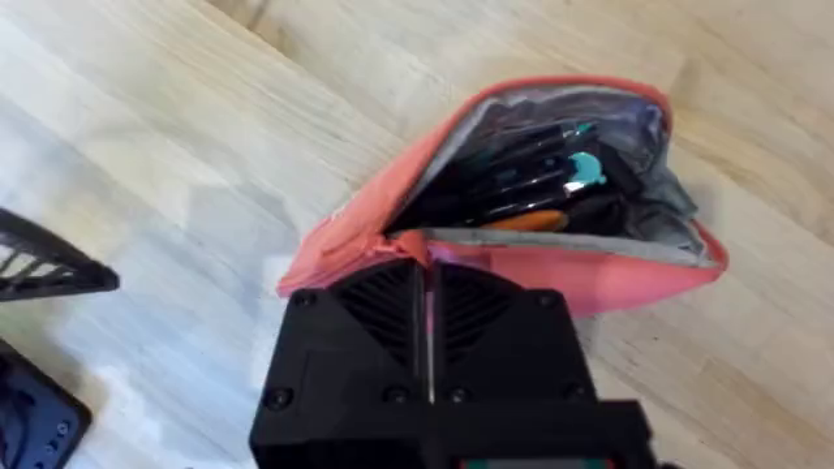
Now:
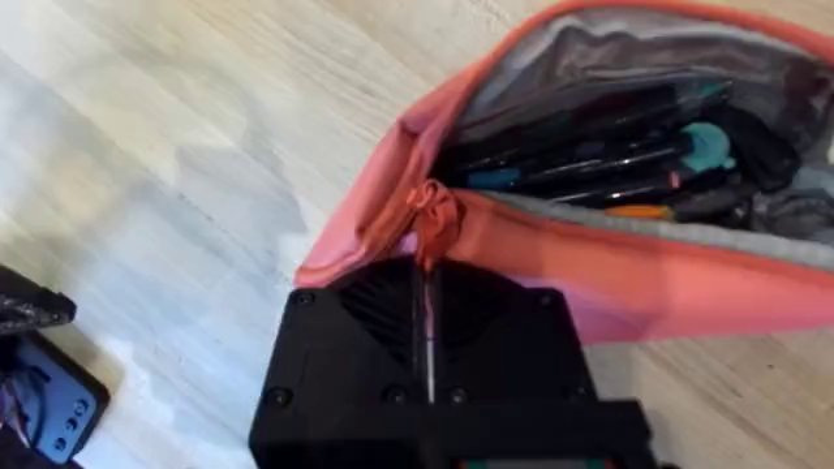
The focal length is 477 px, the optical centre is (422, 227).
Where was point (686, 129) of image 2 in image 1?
[570, 157]
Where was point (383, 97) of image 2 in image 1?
[348, 140]
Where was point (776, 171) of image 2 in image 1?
[631, 181]
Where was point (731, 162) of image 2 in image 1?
[603, 178]
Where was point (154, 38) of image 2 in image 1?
[161, 97]
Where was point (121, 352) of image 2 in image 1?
[106, 373]
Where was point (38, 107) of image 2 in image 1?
[51, 154]
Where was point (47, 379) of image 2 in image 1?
[32, 403]
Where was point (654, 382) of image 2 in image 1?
hidden
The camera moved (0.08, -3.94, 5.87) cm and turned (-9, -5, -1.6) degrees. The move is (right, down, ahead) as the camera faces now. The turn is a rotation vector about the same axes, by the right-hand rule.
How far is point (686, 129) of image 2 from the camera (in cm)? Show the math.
In image 1: (570, 157)
Lens distortion: small
Corrected for the turn = (570, 157) rotated by (9, 5, 1.6) degrees = (627, 79)
Parallax in x = 627 − 686 = -59 px
Pixels from centre = 627 − 422 = 205 px
Depth = (focal length × move right − pixels from centre × move ahead) / parallax = (477 × 0.08 − 205 × 5.87) / (-59) = (38.16 − 1203.35) / (-59) = -1165.19 / (-59) = 19.7 cm
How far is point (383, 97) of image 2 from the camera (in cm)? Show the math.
In image 1: (348, 140)
Lens distortion: small
Corrected for the turn = (348, 140) rotated by (9, 5, 1.6) degrees = (392, 59)
Parallax in y = 59 − 97 = -38 px
Pixels from centre = 59 − 227 = -168 px
Depth = (focal length × move down − pixels from centre × move ahead) / parallax = (477 × (-3.94) − (-168) × 5.87) / (-38) = (-1879.38 − (-986.16)) / (-38) = -893.22 / (-38) = 23.5 cm
